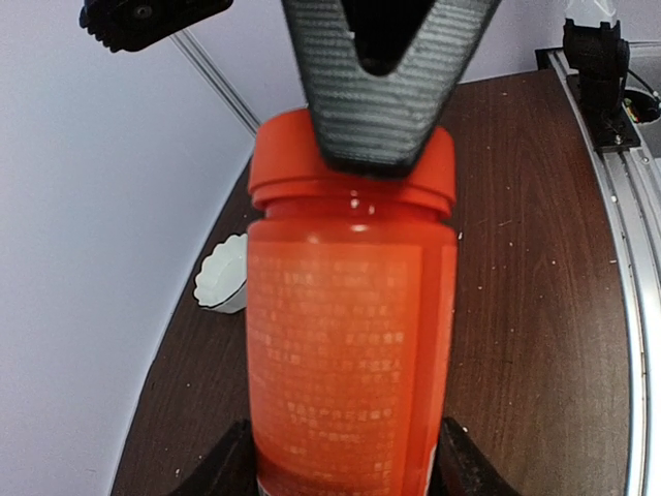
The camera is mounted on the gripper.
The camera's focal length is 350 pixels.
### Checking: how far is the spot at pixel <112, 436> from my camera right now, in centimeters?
approx. 49.2 cm

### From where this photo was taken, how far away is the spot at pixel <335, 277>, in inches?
approx. 2.5 in

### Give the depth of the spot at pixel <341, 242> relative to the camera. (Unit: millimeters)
approx. 64 mm

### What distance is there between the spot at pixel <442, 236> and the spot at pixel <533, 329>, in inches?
approx. 11.6 in

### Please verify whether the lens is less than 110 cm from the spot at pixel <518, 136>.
yes

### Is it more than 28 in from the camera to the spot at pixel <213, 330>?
no

